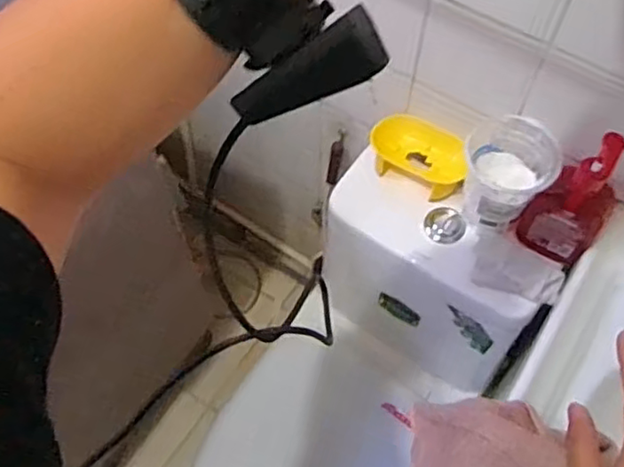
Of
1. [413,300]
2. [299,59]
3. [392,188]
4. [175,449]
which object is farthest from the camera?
[175,449]

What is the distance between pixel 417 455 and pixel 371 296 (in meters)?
0.383

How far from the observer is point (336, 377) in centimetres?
113.7

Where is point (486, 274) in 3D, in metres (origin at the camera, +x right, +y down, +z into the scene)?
(0.242, 0.056, 0.894)

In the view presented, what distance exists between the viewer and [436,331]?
3.624 feet

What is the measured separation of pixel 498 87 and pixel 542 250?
0.786 feet

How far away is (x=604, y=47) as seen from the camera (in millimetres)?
696

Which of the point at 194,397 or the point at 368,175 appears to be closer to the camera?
the point at 368,175

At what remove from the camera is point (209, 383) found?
162.7 cm

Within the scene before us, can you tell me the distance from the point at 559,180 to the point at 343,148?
0.429m

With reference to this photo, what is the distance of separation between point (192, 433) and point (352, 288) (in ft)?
2.324

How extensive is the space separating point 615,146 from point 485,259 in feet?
0.782

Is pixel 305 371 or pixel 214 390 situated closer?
pixel 305 371

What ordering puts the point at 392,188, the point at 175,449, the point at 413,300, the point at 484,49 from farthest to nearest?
the point at 175,449, the point at 413,300, the point at 392,188, the point at 484,49

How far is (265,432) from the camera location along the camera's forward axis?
44.54 inches

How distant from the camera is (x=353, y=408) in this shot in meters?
1.118

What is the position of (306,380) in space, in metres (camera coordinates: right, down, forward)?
(-0.009, 0.260, 1.147)

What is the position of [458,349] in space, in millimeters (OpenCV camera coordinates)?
(253, 200, 1118)

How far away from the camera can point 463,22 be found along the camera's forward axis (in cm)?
78.9

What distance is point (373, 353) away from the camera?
112.7 cm

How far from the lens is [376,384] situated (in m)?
1.117

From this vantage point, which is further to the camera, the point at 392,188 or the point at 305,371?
the point at 305,371

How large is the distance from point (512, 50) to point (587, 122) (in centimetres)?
12.9
